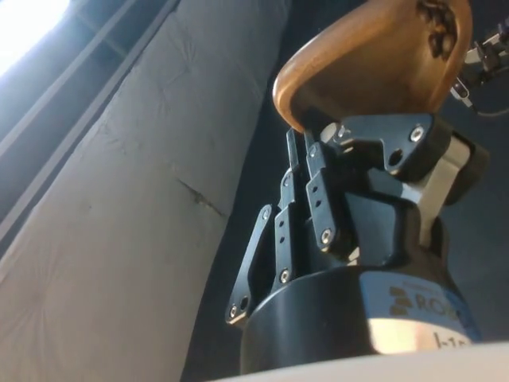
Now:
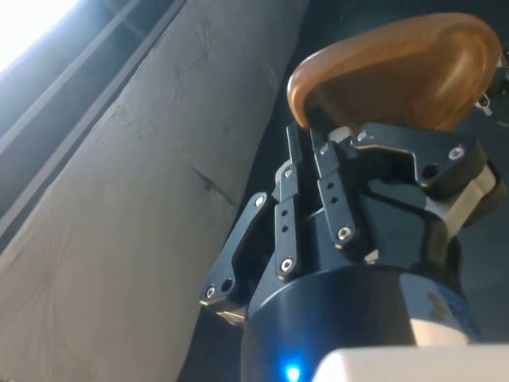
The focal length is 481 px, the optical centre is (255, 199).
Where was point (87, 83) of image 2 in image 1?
[70, 103]
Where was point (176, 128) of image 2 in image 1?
[162, 143]
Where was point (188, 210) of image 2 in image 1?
[178, 224]
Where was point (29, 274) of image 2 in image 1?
[17, 296]
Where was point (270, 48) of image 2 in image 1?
[252, 61]
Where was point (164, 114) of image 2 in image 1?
[149, 129]
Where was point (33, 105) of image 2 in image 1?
[15, 126]
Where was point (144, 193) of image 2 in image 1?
[132, 209]
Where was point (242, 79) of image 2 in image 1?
[226, 91]
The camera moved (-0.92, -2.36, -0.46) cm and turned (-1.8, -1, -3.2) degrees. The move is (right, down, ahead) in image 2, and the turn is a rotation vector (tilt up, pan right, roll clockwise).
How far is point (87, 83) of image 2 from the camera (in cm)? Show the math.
Match in image 1: (70, 103)
Lens distortion: small
Without the rotation = (70, 103) rotated by (1.8, 1, 3.2) degrees = (84, 78)
Shift in y = 78 − 83 = -5 px, too small to triangulate
Depth ≈ 205.1 cm
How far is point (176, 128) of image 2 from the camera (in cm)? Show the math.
Match in image 1: (162, 143)
Lens distortion: small
Without the rotation = (162, 143) rotated by (1.8, 1, 3.2) degrees = (174, 123)
Shift in y = 123 − 128 = -5 px, too small to triangulate
Depth ≈ 227.4 cm
